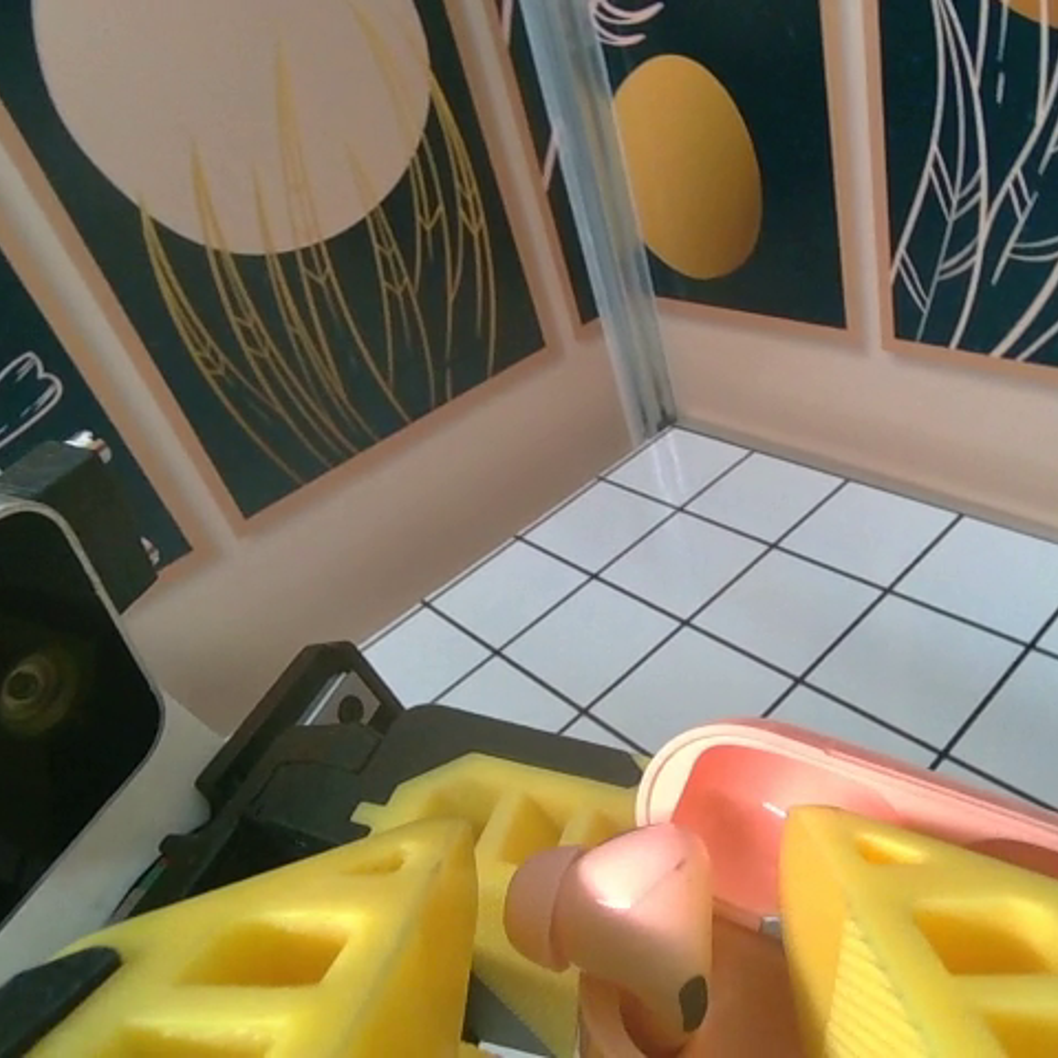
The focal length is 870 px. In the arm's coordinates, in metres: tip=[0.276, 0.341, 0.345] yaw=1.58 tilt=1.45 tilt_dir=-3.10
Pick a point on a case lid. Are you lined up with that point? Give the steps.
Case lid: at (911, 799)
Going straight down, the gripper lands at: (631, 859)
Offset right in the image ≈ 0.029 m
Offset up in the image ≈ 0.001 m
Image right, in the arm's axes = (cos(yaw), sin(yaw)) = (cos(1.58), sin(1.58)) = (-0.009, 1.000)
Image up, in the arm's axes = (-sin(yaw), cos(yaw)) = (-1.000, -0.009)
Move = offset right * image right + offset up * image up = 0.029 * (-0.009, 1.000) + 0.001 * (-1.000, -0.009) = (-0.001, 0.029) m
Goal = tip + move = (0.276, 0.341) + (-0.001, 0.029) = (0.275, 0.370) m
Distance to move = sqrt((-0.001)^2 + 0.029^2) = 0.029 m
Lined up (within 0.02 m)? 0.029 >= 0.02, so no
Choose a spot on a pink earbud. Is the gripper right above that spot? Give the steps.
Pink earbud: at (633, 902)
Going straight down, the gripper lands at: (631, 859)
Offset right in the image ≈ 0.001 m
Offset up in the image ≈ -0.009 m
Image right, in the arm's axes = (cos(yaw), sin(yaw)) = (cos(1.58), sin(1.58)) = (-0.009, 1.000)
Image up, in the arm's axes = (-sin(yaw), cos(yaw)) = (-1.000, -0.009)
Move = offset right * image right + offset up * image up = 0.001 * (-0.009, 1.000) + (-0.009) * (-1.000, -0.009) = (0.009, 0.001) m
Goal = tip + move = (0.276, 0.341) + (0.009, 0.001) = (0.285, 0.342) m
Distance to move = sqrt(0.009^2 + 0.001^2) = 0.009 m
Lined up (within 0.02 m)? 0.009 < 0.02, so yes
